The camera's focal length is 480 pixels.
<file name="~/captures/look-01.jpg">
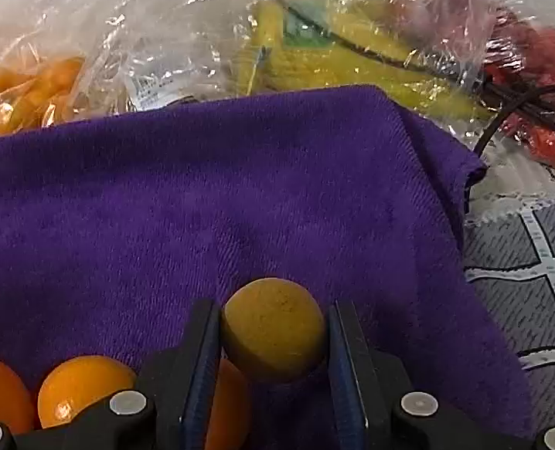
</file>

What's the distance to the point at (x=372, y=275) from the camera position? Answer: around 16.0cm
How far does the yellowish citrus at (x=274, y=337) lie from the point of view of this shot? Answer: around 11.2cm
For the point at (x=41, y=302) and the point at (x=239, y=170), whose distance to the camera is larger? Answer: the point at (x=239, y=170)
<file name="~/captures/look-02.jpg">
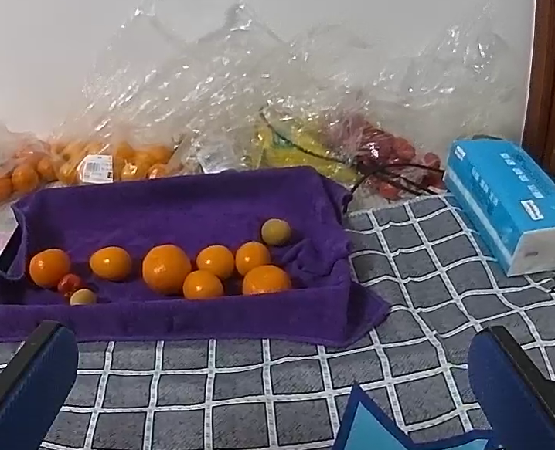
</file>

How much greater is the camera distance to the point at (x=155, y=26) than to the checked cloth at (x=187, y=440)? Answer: around 21.0cm
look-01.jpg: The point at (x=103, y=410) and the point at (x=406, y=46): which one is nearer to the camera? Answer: the point at (x=103, y=410)
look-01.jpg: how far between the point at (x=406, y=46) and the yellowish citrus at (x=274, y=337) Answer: around 16.8cm
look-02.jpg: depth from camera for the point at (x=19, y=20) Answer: around 55.7cm
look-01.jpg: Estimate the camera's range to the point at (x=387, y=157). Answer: around 17.5cm
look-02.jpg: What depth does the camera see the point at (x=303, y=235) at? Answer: around 47.7cm
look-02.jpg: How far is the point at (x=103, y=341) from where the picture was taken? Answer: around 37.2cm
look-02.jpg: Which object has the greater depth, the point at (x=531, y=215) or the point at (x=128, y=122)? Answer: the point at (x=128, y=122)
